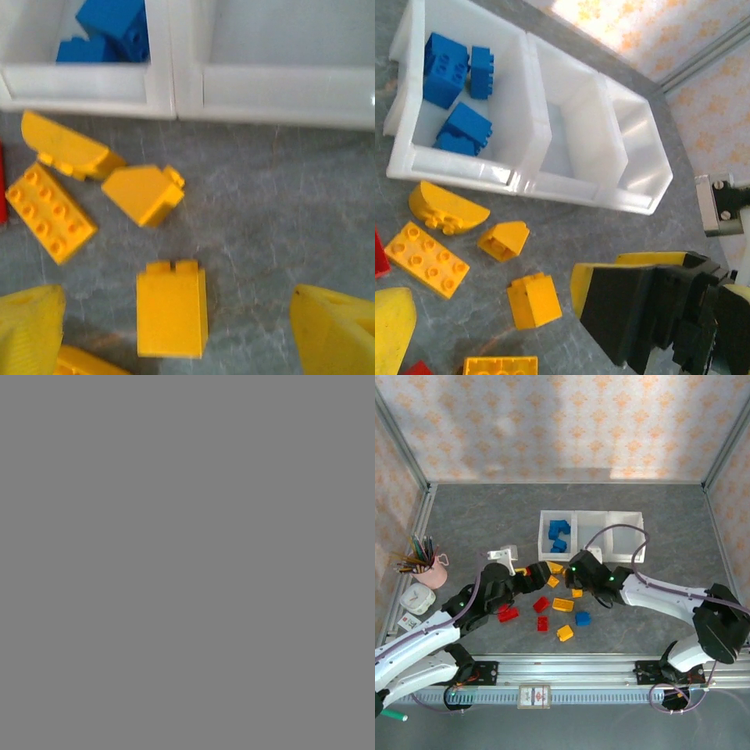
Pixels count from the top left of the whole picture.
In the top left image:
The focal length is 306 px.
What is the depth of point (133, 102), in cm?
17.2
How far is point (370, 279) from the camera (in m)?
0.160
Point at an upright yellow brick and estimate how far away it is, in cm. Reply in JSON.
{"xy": [172, 308], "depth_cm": 14.8}
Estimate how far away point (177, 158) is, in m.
0.195
